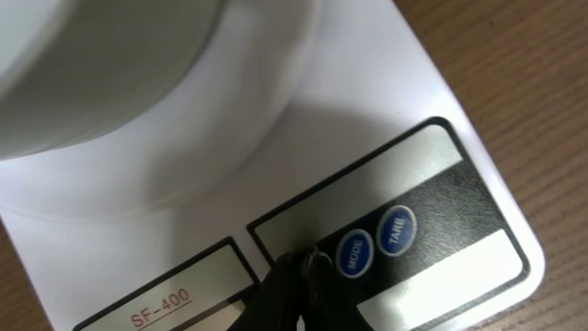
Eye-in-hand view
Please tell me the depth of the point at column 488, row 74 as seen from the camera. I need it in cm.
The camera is 10.6cm from the point at column 488, row 74.
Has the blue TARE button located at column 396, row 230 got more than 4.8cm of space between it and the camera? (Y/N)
Y
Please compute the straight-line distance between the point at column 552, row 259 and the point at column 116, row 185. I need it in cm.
About 14.0cm apart.
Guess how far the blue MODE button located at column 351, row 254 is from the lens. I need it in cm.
I'd say 9.6cm.
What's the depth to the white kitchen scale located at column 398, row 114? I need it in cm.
About 9.1cm from the camera.
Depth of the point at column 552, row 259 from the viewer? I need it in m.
Roughly 0.102m.
